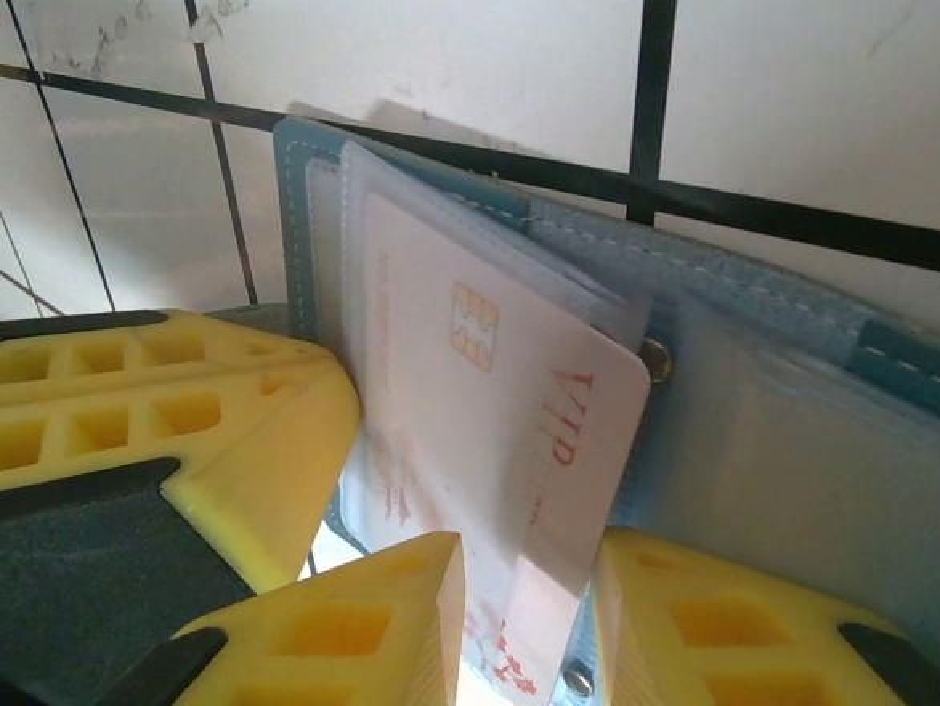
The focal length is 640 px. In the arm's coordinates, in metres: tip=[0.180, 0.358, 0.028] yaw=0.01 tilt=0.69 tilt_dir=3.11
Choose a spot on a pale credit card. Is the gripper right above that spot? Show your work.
Pale credit card: pixel (483, 401)
Spot straight below the gripper: (542, 547)
Offset right in the image ≈ -0.013 m
Offset up in the image ≈ 0.019 m
Image right, in the arm's axes = (cos(yaw), sin(yaw)) = (cos(0.01), sin(0.01)) = (1.000, 0.010)
Image up, in the arm's axes = (-sin(yaw), cos(yaw)) = (-0.010, 1.000)
Move = offset right × image right + offset up × image up = -0.013 × (1.000, 0.010) + 0.019 × (-0.010, 1.000) = (-0.013, 0.019) m
Target = tip + move = (0.180, 0.358) + (-0.013, 0.019) = (0.167, 0.377) m
Distance to move = √((-0.013)² + 0.019²) = 0.023 m
Lined up (within 0.02 m)? 0.023 ≥ 0.02, so no
